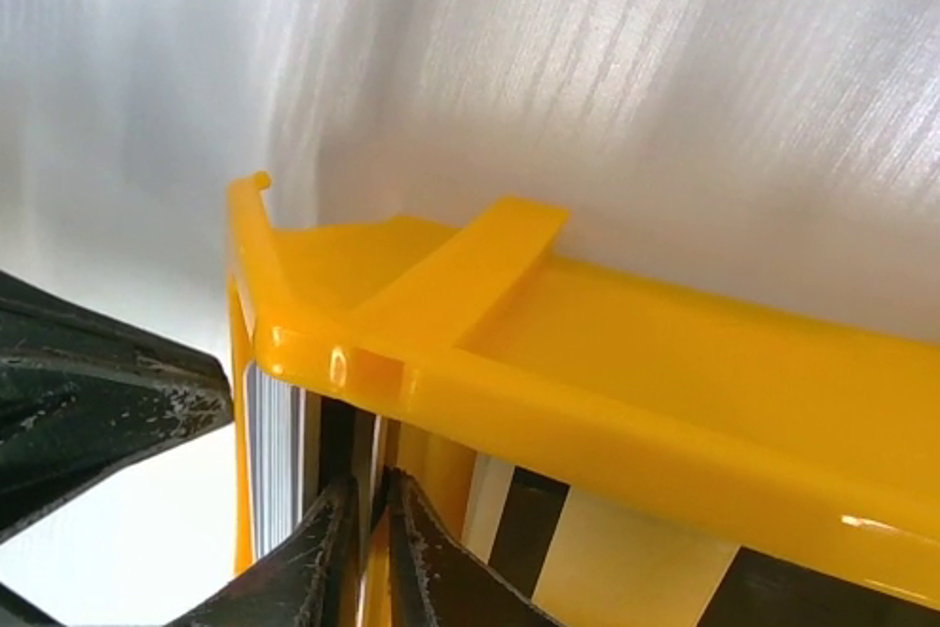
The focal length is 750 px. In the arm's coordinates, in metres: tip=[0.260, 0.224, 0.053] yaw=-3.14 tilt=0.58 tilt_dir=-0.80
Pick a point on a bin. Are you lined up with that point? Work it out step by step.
Bin: at (640, 384)
Spot straight below the gripper: (374, 491)
Offset right in the image: about 0.048 m
Offset up in the image: about 0.041 m
Image right, in the arm's axes = (cos(yaw), sin(yaw)) = (cos(-3.14), sin(-3.14)) = (-1.000, -0.002)
Image up, in the arm's axes = (-sin(yaw), cos(yaw)) = (0.002, -1.000)
Move = offset right * image right + offset up * image up = 0.048 * (-1.000, -0.002) + 0.041 * (0.002, -1.000) = (-0.048, -0.041) m
Goal = tip + move = (0.260, 0.224) + (-0.048, -0.041) = (0.212, 0.183) m
Length of the move = sqrt((-0.048)^2 + (-0.041)^2) = 0.063 m
Lined up (within 0.02 m)? 0.063 >= 0.02, so no
